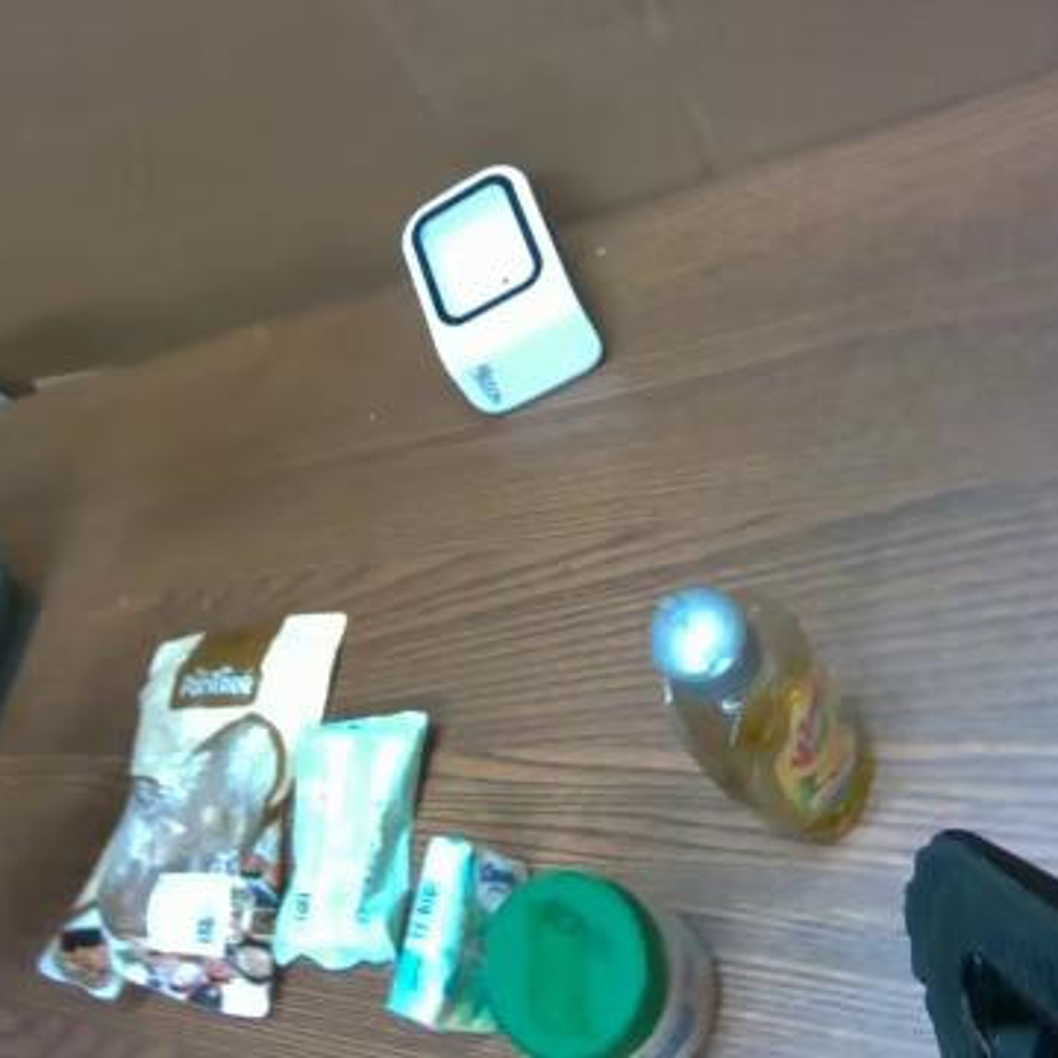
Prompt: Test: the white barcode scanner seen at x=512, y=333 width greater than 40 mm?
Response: yes

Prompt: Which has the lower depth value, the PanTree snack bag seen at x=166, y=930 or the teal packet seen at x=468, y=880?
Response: the teal packet

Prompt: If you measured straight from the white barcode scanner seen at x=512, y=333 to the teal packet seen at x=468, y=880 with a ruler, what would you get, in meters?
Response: approx. 0.304 m

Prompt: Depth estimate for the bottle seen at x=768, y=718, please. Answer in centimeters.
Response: approx. 30.5 cm

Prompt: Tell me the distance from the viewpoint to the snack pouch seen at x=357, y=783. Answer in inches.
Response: approx. 19.4 in

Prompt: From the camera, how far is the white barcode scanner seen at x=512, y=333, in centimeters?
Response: approx. 55.8 cm

